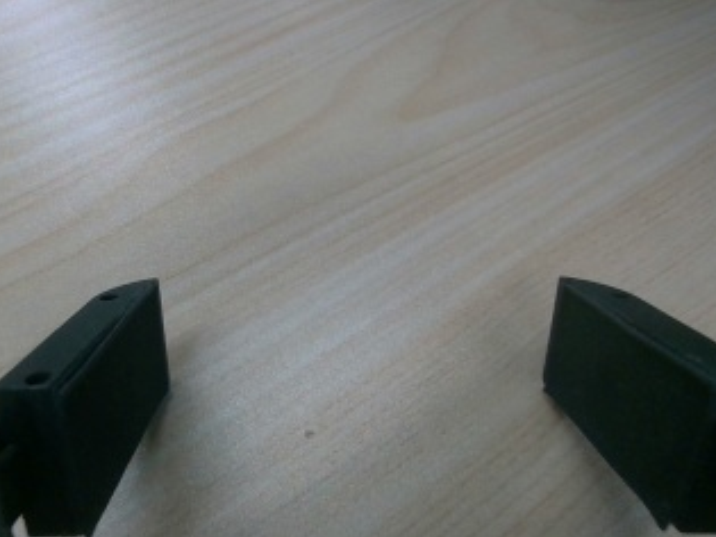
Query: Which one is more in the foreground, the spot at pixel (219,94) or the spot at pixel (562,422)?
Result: The spot at pixel (562,422)
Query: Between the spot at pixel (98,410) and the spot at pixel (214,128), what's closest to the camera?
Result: The spot at pixel (98,410)
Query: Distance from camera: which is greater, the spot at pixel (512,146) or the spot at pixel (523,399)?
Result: The spot at pixel (512,146)
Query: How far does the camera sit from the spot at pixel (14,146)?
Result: 12.8 centimeters
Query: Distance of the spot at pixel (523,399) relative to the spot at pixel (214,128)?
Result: 10.5 centimeters
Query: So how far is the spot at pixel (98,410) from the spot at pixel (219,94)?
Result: 10.6 centimeters
